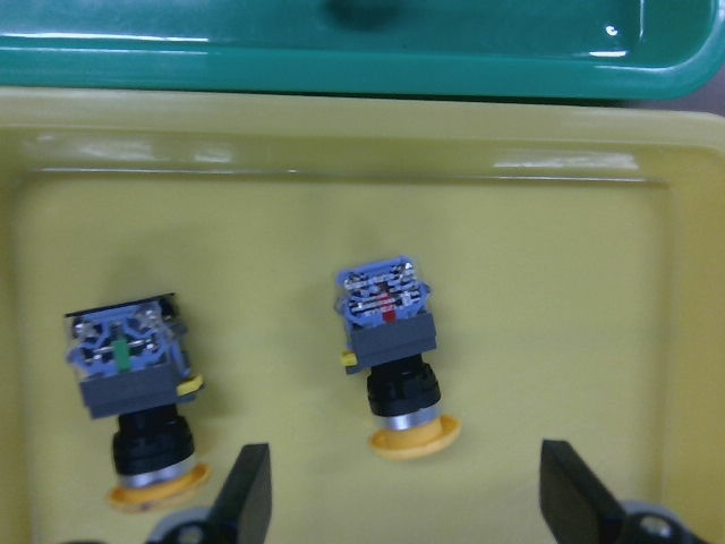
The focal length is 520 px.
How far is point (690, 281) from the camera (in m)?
0.235
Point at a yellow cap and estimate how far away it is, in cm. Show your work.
Location: (421, 441)
Edge pixels: (373, 449), (459, 429)
Size in pixels = √((459 - 373)² + (449 - 429)²) = 88 px
True size ≈ 3.4 cm
Distance = focal length · true size / size in pixels = 520 · 3.4 / 88 = 20.1 cm
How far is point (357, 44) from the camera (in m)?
0.218
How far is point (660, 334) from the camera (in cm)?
24.3
